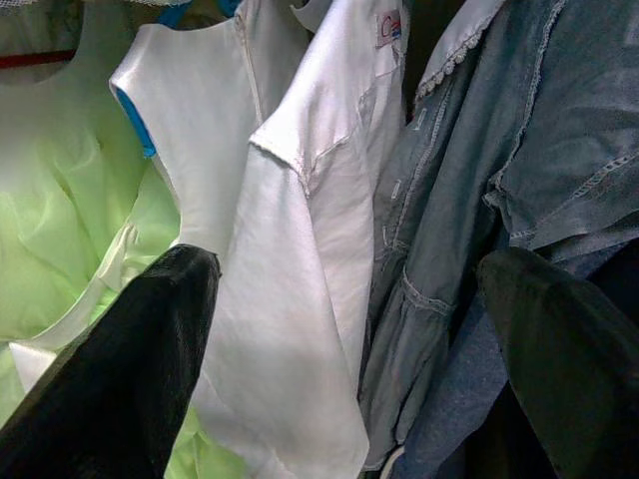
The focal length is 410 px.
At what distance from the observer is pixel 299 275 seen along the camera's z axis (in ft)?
0.563

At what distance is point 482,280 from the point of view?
0.105 m

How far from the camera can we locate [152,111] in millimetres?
226

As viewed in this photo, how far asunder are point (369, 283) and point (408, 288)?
7.6 centimetres

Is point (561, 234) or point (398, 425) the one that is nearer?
point (561, 234)

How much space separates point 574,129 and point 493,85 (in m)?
0.082

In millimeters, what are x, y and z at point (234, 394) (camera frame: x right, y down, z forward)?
(-46, 86, 218)

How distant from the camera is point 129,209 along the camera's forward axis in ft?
0.996

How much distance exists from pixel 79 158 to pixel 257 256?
17.9 cm

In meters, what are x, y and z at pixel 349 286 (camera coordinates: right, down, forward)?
(0.019, 0.033, 0.258)

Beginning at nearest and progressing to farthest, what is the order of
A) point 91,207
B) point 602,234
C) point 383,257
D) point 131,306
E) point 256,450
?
1. point 131,306
2. point 602,234
3. point 256,450
4. point 91,207
5. point 383,257

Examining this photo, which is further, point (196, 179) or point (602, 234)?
point (196, 179)

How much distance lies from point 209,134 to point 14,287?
15.4cm

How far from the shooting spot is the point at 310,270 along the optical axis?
6.67 inches

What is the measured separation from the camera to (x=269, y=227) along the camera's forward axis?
17.1 cm

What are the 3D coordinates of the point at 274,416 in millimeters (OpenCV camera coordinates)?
(-24, 94, 209)

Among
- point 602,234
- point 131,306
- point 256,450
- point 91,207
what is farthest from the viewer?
point 91,207

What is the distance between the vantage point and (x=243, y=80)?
28.2 centimetres

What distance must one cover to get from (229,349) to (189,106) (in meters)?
0.147

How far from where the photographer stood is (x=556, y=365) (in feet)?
0.235

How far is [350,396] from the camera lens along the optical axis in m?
0.204

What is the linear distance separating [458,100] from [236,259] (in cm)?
19.4
